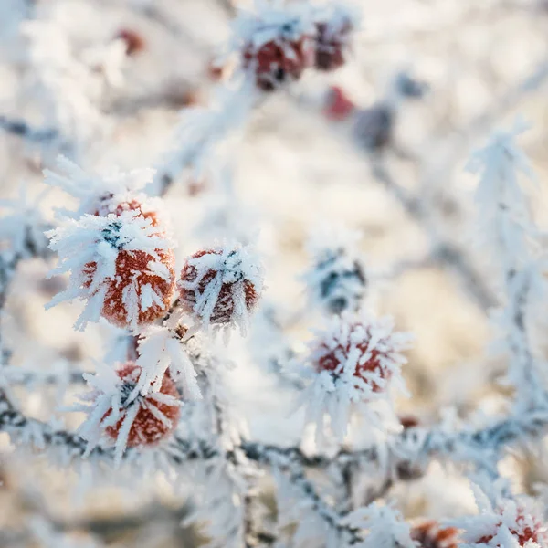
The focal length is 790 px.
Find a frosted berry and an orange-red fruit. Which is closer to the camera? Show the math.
Frosted berry: pixel (360, 352), depth: about 13.1 cm
Orange-red fruit: pixel (141, 276), depth: about 11.0 cm
Depths: 11.0 < 13.1
Closer to the camera: orange-red fruit
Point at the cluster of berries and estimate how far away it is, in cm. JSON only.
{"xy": [142, 293], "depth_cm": 10.9}
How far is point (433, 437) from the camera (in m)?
0.162
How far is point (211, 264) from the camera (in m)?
0.110
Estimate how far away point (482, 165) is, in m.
0.165
